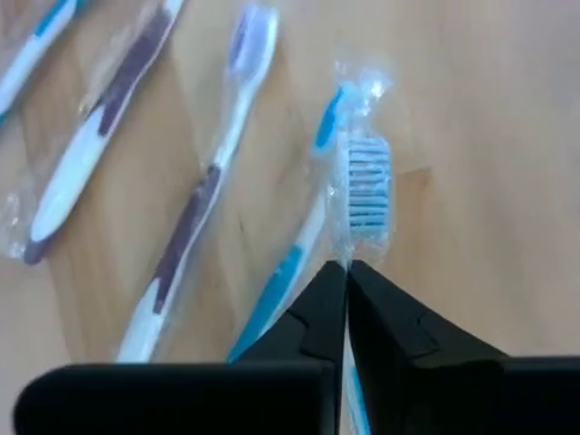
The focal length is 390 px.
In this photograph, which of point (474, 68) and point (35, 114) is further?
point (35, 114)

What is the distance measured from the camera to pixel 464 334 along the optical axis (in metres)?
0.065

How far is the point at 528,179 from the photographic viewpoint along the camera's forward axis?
0.141 metres

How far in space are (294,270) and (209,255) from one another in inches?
1.37

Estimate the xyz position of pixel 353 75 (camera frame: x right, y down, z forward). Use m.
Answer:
(0.026, -0.057, 0.157)

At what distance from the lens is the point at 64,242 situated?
171mm

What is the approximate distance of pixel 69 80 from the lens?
0.587ft

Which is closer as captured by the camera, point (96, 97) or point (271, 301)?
point (271, 301)

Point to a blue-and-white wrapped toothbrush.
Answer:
[352,209]

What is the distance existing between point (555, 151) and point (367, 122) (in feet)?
0.232

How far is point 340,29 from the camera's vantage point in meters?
0.160

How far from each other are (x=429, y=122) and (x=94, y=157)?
136 millimetres

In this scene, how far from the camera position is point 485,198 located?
143 millimetres

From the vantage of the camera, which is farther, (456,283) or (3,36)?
(3,36)

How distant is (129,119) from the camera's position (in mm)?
171

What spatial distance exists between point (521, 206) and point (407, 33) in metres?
0.081

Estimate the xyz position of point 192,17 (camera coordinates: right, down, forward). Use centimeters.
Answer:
(-4.2, -8.7, 17.2)

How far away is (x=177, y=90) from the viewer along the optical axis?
169 millimetres
